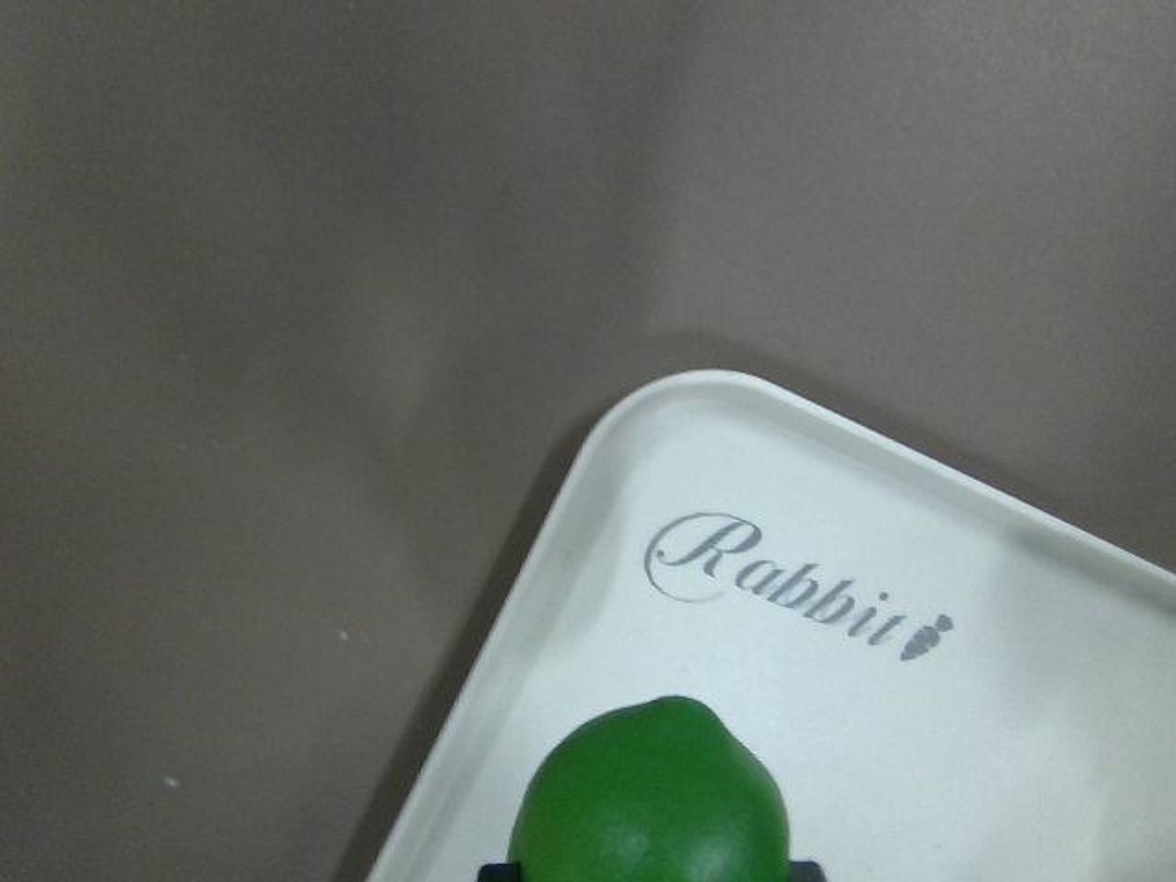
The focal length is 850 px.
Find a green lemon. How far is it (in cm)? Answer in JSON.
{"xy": [651, 794], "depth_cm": 14.6}
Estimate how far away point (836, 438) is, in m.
0.220
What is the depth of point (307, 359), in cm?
21.5
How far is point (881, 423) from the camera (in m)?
0.228
